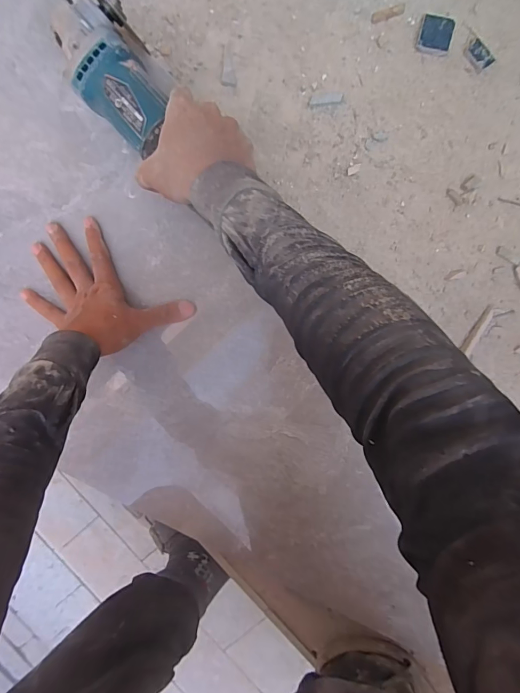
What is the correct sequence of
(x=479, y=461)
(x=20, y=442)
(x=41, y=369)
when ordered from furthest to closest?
(x=41, y=369) → (x=20, y=442) → (x=479, y=461)

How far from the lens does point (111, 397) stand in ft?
1.44

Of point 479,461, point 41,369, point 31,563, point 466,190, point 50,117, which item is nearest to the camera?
point 479,461

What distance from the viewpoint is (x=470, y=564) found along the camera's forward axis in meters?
0.14

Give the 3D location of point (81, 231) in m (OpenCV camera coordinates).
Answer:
(-0.195, -0.126, 0.420)

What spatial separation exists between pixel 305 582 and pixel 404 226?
1.450ft

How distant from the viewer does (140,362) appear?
432mm

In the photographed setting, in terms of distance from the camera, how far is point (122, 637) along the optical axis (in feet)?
1.25

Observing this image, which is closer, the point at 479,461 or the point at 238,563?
the point at 479,461

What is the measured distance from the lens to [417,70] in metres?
0.46

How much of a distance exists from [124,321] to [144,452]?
0.518 ft

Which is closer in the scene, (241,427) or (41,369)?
(41,369)

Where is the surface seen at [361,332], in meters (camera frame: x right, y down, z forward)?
(0.055, -0.008, 0.208)

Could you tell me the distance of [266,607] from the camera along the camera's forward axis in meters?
0.46

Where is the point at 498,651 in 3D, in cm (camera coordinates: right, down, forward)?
(7.6, 9.7, 12.4)

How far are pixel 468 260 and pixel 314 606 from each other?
0.46 meters

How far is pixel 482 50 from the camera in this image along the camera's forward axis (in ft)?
1.44

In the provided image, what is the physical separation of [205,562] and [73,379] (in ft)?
1.13

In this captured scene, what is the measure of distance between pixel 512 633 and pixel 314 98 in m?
0.53

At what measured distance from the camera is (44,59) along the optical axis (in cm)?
41.1

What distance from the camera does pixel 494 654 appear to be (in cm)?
12.4

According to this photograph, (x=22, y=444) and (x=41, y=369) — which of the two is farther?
(x=41, y=369)

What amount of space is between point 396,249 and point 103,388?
15.46 inches
